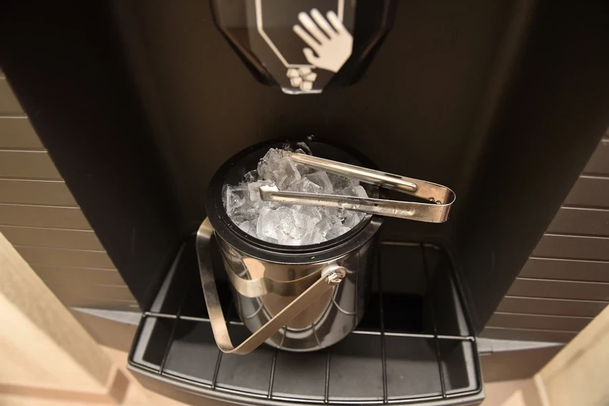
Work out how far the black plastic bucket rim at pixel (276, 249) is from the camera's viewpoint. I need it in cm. Its depth is about 48.1 cm.
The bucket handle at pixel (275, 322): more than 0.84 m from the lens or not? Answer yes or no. No
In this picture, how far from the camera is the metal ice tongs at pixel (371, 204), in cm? Around 48.8 cm.
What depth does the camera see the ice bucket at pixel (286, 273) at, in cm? It's 48.5 cm away.
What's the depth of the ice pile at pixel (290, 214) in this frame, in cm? It's roughly 51.5 cm from the lens.
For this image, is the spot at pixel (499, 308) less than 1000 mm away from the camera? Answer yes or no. Yes
